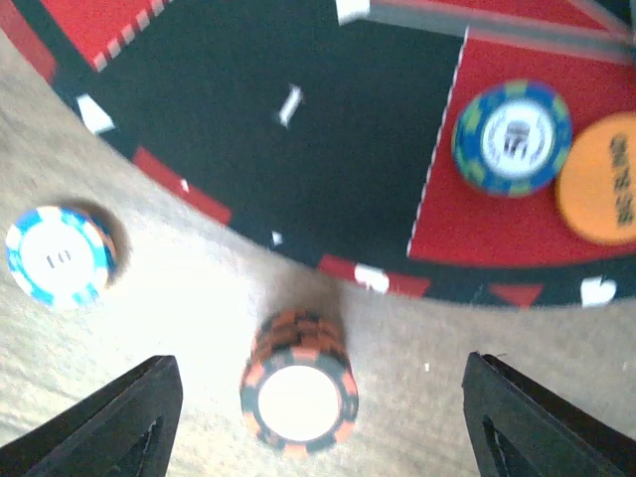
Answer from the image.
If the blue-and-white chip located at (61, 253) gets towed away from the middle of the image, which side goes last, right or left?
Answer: Right
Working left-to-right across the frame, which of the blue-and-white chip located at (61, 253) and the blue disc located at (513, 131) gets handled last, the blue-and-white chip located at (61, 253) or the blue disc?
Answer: The blue disc
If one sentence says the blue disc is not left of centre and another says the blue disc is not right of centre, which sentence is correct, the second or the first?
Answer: The first
